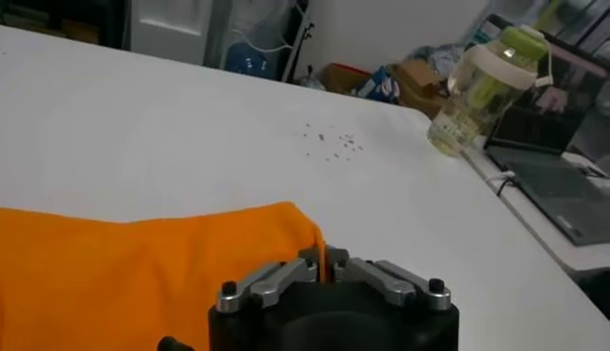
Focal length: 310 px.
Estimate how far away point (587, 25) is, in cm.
182.8
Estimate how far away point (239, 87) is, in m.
0.501
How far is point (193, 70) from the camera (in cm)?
48.7
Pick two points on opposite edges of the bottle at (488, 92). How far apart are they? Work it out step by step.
True size ≈ 12.4 cm
Opposite edges: (462, 58), (504, 111)
Size in pixels = √((504 − 462)² + (111 − 58)²) = 68 px
